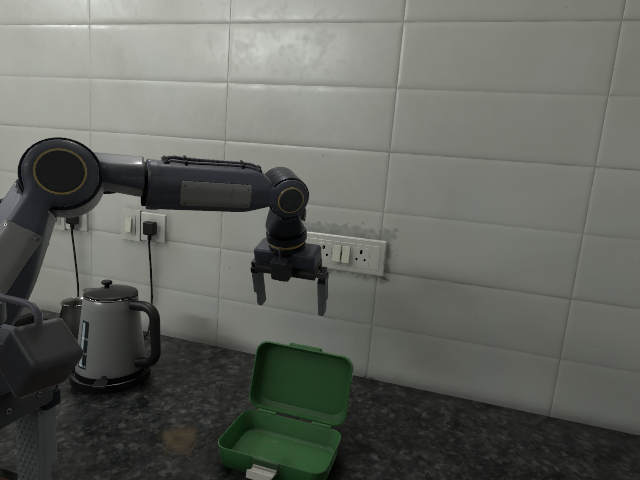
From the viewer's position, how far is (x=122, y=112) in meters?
1.301

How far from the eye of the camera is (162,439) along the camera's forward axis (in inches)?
34.61

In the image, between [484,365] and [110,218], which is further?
[110,218]

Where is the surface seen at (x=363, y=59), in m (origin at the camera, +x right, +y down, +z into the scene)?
(0.105, -0.437, 1.086)

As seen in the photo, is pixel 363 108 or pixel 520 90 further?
pixel 363 108

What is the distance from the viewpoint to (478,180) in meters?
1.051

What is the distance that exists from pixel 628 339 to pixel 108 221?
4.647 ft

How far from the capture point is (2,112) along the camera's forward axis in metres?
1.428

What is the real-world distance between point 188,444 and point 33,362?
30.60 inches

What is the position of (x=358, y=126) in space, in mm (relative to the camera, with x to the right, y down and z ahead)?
(96, -282, 1113)

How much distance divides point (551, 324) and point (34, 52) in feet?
5.357

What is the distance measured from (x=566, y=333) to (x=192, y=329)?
3.283ft

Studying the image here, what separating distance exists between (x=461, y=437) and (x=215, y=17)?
46.63 inches

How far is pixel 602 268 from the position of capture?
1003 mm

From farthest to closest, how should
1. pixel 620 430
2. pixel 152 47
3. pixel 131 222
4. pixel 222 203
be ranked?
pixel 131 222 > pixel 152 47 > pixel 620 430 > pixel 222 203

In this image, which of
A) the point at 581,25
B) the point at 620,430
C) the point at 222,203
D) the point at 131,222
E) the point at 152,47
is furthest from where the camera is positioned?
the point at 131,222

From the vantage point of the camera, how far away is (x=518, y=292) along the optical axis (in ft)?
3.483

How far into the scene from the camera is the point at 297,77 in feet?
3.736

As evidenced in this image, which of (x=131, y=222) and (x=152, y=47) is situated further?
(x=131, y=222)

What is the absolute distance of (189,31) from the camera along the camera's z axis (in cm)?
120.5

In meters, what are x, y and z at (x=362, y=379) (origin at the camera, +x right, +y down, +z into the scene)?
(0.113, 0.371, 1.192)

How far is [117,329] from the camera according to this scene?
3.369 feet

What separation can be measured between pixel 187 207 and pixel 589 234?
34.17 inches
